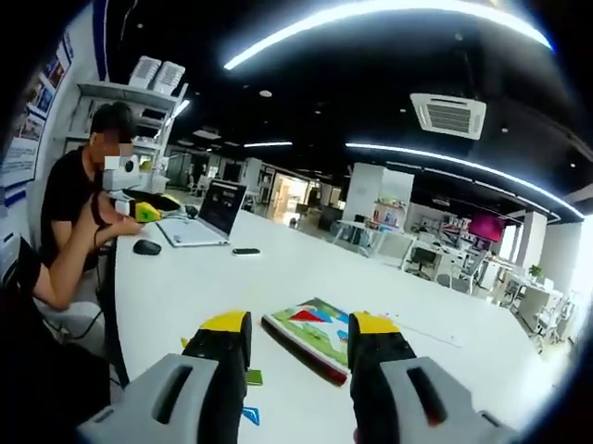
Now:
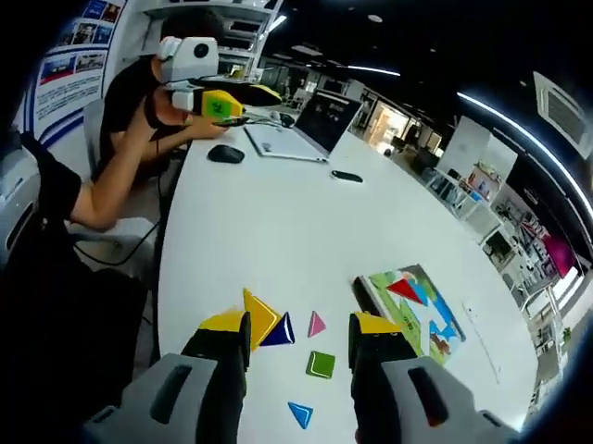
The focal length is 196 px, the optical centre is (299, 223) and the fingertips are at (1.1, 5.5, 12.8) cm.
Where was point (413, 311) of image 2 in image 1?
[318, 328]
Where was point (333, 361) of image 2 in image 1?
[259, 373]
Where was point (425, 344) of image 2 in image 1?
[336, 345]
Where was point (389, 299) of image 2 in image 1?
[292, 325]
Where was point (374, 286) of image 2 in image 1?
[277, 319]
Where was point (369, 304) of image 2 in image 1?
[276, 332]
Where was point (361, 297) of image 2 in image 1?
[270, 329]
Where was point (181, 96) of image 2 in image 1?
[121, 204]
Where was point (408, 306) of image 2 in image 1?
[311, 326]
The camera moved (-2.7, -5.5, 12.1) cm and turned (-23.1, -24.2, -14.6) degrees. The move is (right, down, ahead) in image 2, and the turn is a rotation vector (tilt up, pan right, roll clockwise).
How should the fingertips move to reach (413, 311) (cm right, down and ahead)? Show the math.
Same point in image 1: (318, 328)
Lens distortion: too large to triangulate
Depth by eye ≈ 25.2 cm
Right of the camera ≈ 18.4 cm
Down from the camera ≈ 14.2 cm
Offset = (right, down, depth) − fingertips = (18.4, 14.2, 25.2) − (1.1, 5.5, 12.8) = (17.3, 8.7, 12.4) cm
Between the fingers? no
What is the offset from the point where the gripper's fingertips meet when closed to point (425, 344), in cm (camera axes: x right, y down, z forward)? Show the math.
Same point in image 1: (336, 345)
Lens distortion: too large to triangulate
Depth by eye ≈ 20.4 cm
Right of the camera ≈ 18.9 cm
Down from the camera ≈ 18.1 cm
Offset = (right, down, depth) − fingertips = (18.9, 18.1, 20.4) − (1.1, 5.5, 12.8) = (17.8, 12.6, 7.6) cm
Between the fingers? no
